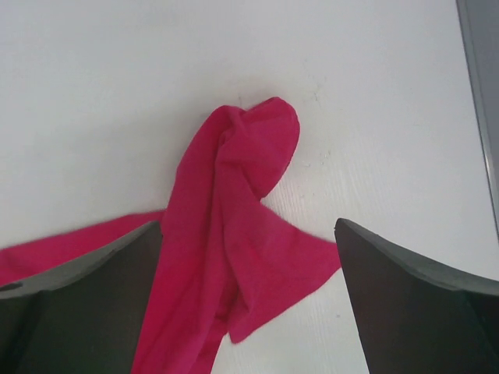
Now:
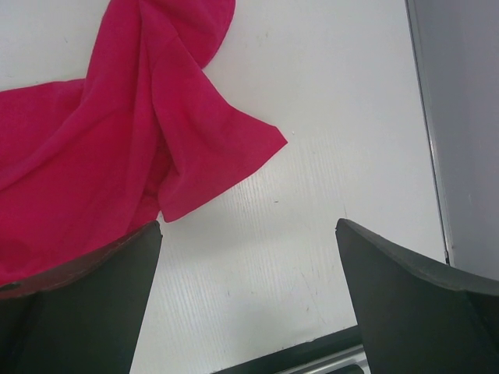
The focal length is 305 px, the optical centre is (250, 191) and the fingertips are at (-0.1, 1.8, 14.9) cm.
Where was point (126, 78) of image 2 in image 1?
[200, 221]
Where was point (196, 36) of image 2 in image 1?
[262, 174]
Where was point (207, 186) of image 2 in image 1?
[271, 308]
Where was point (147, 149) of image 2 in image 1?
[218, 282]
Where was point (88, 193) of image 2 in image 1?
[163, 320]
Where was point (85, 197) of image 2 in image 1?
[160, 324]
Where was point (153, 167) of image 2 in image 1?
[221, 292]
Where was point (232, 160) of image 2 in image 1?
[296, 283]
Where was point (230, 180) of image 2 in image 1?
[293, 298]
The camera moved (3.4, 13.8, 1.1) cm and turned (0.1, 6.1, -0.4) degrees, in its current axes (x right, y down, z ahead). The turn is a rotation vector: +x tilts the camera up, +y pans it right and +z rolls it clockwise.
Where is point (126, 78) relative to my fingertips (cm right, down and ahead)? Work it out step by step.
Same point in image 1: (200, 221)
Lens distortion: small
With the camera's turn undone = (200, 221) rotated by (-0.1, -6.1, 0.4) degrees = (166, 222)
Disparity in y = 222 − 78 = 144 px
Pixels from centre = 222 − 191 = 31 px
Depth = (focal length × move down − pixels from centre × move ahead) ÷ disparity = (305 × 13.8 − 31 × 1.1) ÷ 144 = (4209 − 34.1) ÷ 144 = 4174.9 ÷ 144 = 29.0 cm
Right of the camera = (x − centre x) × depth ÷ focal length = (126 − 250) × 29.0 ÷ 305 = -11.8 cm
Down from the camera = (y − centre y) × depth ÷ focal length = (78 − 191) × 29.0 ÷ 305 = -10.7 cm
Offset = (right, down, depth) − fingertips = (-11.8, -10.7, 29.0) − (-0.1, 1.8, 14.9) = (-11.7, -12.5, 14.1) cm
Between the fingers? no
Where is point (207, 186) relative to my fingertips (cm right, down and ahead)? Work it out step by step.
Same point in image 1: (271, 308)
Lens distortion: small
With the camera's turn undone = (271, 308) rotated by (-0.1, -6.1, 0.4) degrees = (238, 308)
Disparity in y = 308 − 186 = 122 px
Pixels from centre = 308 − 191 = 117 px
Depth = (focal length × move down − pixels from centre × move ahead) ÷ disparity = (305 × 13.8 − 117 × 1.1) ÷ 122 = (4209 − 128.7) ÷ 122 = 4080.3 ÷ 122 = 33.4 cm
Right of the camera = (x − centre x) × depth ÷ focal length = (207 − 250) × 33.4 ÷ 305 = -4.7 cm
Down from the camera = (y − centre y) × depth ÷ focal length = (186 − 191) × 33.4 ÷ 305 = -0.5 cm
Offset = (right, down, depth) − fingertips = (-4.7, -0.5, 33.4) − (-0.1, 1.8, 14.9) = (-4.6, -2.3, 18.5) cm
Between the fingers? no
